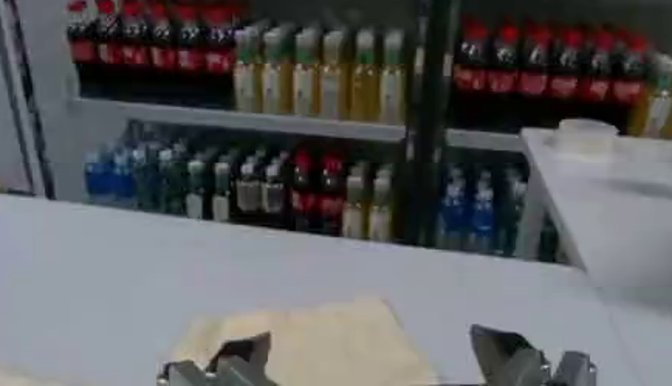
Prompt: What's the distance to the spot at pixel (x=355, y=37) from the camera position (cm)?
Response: 130.5 centimeters

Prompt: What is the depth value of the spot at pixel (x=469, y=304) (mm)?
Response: 438 millimeters

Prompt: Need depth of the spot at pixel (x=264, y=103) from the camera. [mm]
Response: 1306 millimeters

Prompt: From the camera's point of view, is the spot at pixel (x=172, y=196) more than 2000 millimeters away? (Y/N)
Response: N

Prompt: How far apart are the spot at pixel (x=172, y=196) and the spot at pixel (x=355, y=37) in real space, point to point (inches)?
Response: 25.2 inches

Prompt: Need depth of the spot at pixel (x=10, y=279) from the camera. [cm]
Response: 45.2 centimeters

